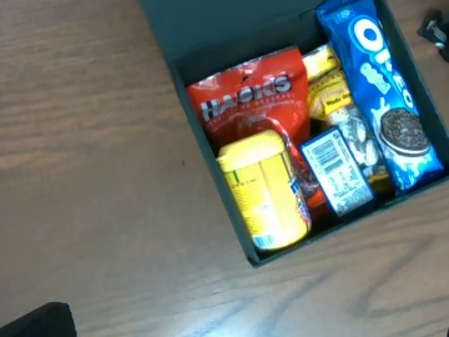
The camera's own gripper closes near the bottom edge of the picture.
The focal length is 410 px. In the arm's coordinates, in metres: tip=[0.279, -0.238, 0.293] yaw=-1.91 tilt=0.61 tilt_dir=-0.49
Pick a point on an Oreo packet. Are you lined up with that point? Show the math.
Oreo packet: pixel (347, 13)
Going straight down, the gripper lands at: (222, 261)
Gap right in the image ≈ 0.096 m
Gap up in the image ≈ 0.208 m
Image right, in the arm's axes = (cos(yaw), sin(yaw)) = (cos(-1.91), sin(-1.91)) = (-0.333, -0.943)
Image up, in the arm's axes = (-sin(yaw), cos(yaw)) = (0.943, -0.333)
Move = gap right * image right + gap up * image up = 0.096 * (-0.333, -0.943) + 0.208 * (0.943, -0.333) = (0.164, -0.160) m
New position = tip + move = (0.279, -0.238) + (0.164, -0.160) = (0.443, -0.398) m
Length of the move = sqrt(0.164^2 + (-0.160)^2) = 0.229 m
Lined up (within 0.02 m)? 0.229 >= 0.02, so no
